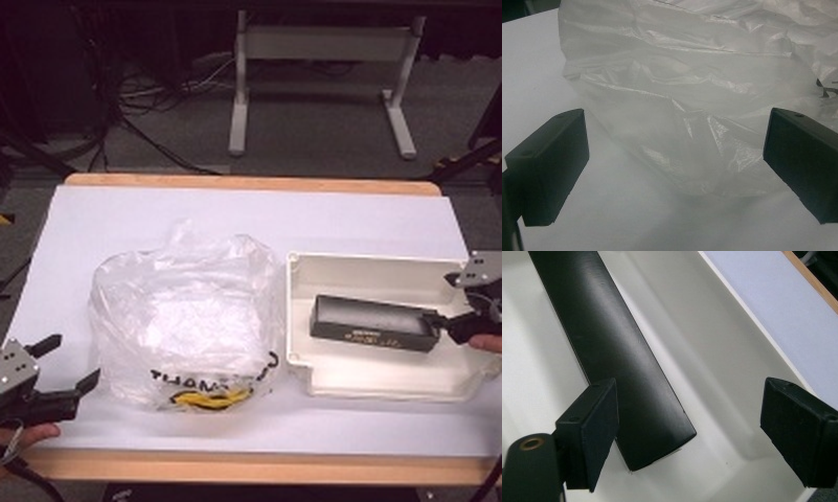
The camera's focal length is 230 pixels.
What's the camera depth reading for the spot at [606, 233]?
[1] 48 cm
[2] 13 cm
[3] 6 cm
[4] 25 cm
2
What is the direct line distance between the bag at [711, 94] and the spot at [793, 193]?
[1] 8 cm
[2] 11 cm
1
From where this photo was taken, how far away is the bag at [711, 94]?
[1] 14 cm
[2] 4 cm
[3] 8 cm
1
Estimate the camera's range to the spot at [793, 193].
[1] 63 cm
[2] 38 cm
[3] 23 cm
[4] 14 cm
4
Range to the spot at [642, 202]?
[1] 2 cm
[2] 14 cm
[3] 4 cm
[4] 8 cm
2
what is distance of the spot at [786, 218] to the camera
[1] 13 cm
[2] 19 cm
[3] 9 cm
1
